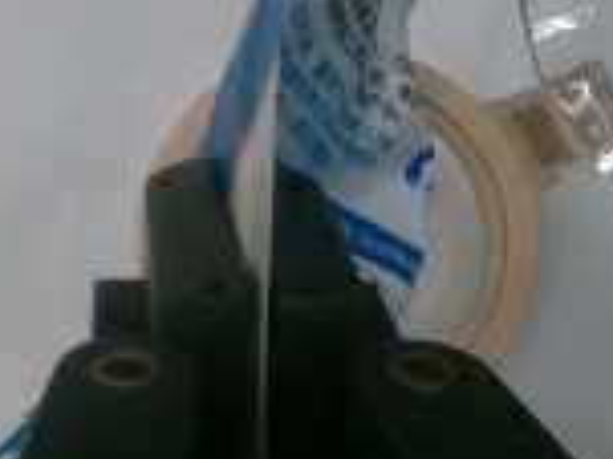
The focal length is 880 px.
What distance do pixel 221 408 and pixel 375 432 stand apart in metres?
0.019

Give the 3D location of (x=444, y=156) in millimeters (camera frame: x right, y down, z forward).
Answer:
(26, -14, 181)

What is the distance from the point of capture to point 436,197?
0.592 feet

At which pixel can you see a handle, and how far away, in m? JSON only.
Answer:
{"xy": [582, 123], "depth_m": 0.162}

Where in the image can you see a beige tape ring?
(501,201)

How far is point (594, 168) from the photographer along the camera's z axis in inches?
6.35

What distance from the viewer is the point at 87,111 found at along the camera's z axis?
0.268m

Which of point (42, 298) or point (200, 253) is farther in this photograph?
point (42, 298)

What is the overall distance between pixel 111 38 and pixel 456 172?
135 millimetres

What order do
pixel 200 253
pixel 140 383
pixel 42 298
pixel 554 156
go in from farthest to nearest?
pixel 42 298
pixel 554 156
pixel 200 253
pixel 140 383

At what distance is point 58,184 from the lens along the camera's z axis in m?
0.266

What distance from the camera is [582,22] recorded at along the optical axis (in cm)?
15.6

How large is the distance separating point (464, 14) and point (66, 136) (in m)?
0.128

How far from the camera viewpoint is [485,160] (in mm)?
180

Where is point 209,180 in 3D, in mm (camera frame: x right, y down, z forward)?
(-14, -7, 126)

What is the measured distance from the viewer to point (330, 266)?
9.7 cm

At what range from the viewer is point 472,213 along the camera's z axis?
0.596 feet

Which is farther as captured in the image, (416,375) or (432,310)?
(432,310)

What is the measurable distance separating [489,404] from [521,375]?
20.7 cm
